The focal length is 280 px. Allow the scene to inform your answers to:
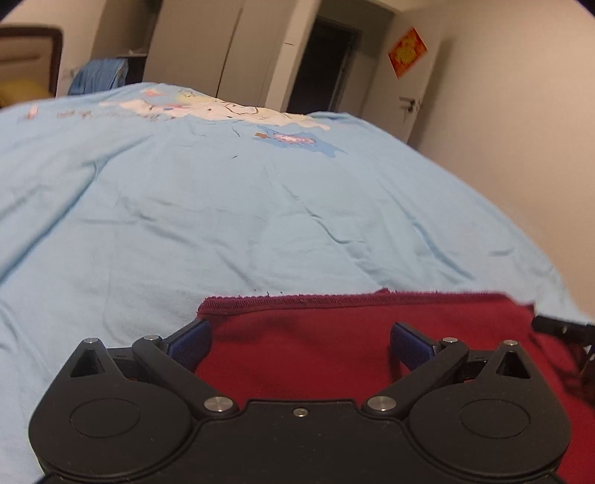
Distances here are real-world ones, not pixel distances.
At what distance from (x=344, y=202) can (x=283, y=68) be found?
2593 millimetres

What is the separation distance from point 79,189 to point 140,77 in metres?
2.952

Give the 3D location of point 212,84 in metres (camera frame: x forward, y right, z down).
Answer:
(2.240, -0.866, -1.652)

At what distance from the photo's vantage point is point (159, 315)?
14.4 centimetres

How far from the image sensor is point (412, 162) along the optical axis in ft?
2.651

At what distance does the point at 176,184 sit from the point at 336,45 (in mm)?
4569

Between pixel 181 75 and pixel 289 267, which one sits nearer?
pixel 289 267

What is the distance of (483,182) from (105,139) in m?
2.110

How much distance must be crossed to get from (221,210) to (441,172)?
0.756m

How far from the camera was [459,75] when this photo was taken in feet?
5.867

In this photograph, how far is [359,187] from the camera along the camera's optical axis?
0.460 metres

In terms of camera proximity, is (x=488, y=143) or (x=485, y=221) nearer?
(x=485, y=221)

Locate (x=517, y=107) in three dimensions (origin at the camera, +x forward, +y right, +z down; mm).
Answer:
(1265, 1466, -1006)

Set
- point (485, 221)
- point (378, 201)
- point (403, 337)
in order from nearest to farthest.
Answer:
point (403, 337), point (378, 201), point (485, 221)

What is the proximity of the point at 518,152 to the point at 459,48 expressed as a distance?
1284 millimetres

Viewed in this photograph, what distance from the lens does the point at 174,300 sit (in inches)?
6.23

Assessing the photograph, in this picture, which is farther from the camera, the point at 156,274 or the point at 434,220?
the point at 434,220

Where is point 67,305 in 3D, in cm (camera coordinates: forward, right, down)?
(11.9, -13.8, 2.9)

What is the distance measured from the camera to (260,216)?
0.951 ft

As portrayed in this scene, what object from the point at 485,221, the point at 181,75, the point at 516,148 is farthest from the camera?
the point at 181,75

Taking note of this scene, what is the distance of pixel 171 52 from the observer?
1.945 m

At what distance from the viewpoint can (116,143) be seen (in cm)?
34.6

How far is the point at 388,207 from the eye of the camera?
0.420 metres
